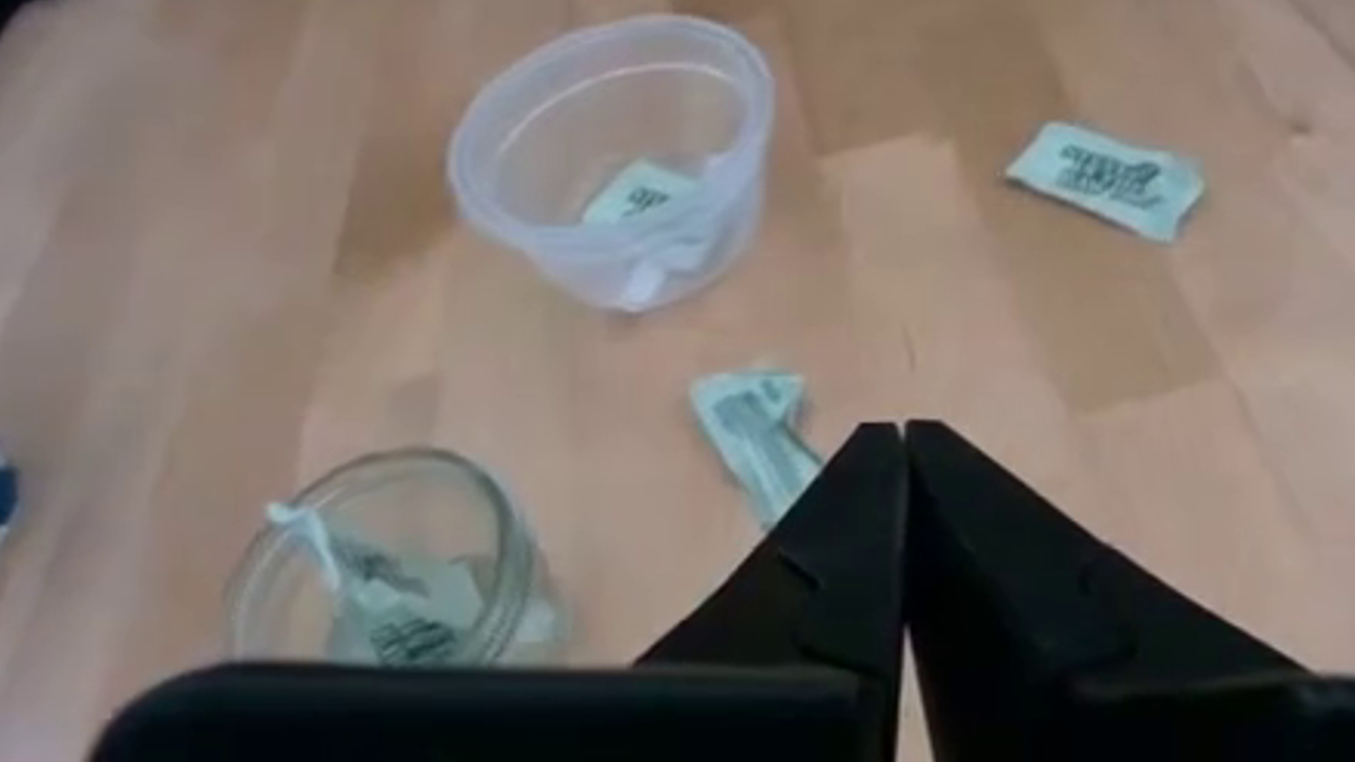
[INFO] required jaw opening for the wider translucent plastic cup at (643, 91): 4 inches
